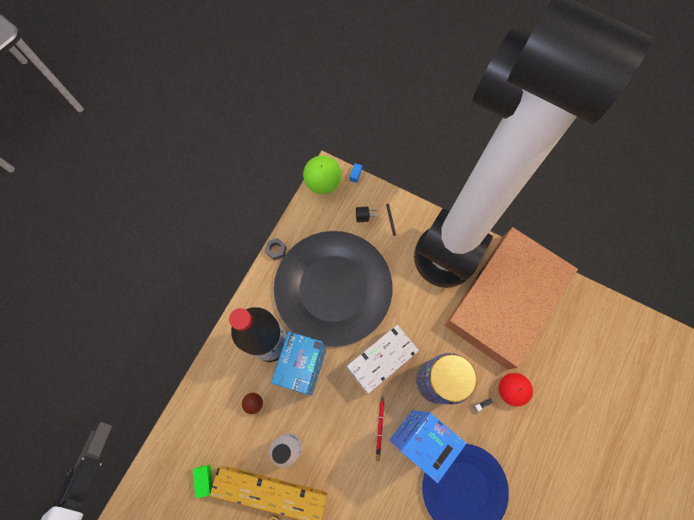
**Depth to the pen at [380, 429], please. (Unit: cm)**
Roughly 92.3 centimeters

**Depth to the plate at [333, 288], please. (Unit: cm)**
Roughly 100.4 centimeters

**Depth to the nut at [273, 243], please. (Unit: cm)**
Roughly 102.1 centimeters

